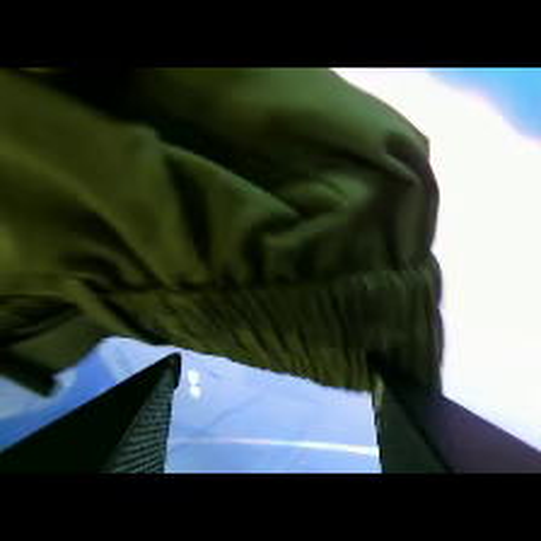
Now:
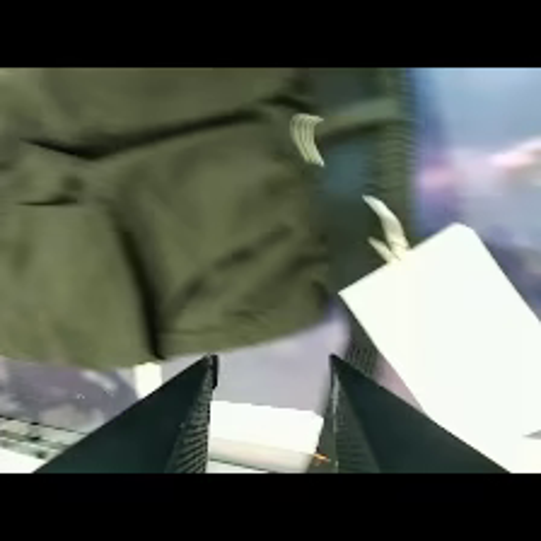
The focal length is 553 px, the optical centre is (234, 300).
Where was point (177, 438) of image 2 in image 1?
on the gripper
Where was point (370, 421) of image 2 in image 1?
on the gripper
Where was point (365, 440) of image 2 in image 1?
on the gripper
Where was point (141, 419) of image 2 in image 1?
on the gripper
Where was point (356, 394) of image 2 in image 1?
on the gripper
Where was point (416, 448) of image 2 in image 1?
on the gripper
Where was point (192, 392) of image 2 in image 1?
on the gripper
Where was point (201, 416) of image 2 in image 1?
on the gripper
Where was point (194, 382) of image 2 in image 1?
on the gripper
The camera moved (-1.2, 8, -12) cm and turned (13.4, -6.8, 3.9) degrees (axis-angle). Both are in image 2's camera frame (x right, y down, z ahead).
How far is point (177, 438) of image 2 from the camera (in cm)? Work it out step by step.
Match in image 1: it moves with the camera, so can't triangulate
Depth: about 12.3 cm
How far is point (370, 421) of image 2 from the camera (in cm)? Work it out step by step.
Match in image 1: it moves with the camera, so can't triangulate
Depth: about 13.1 cm
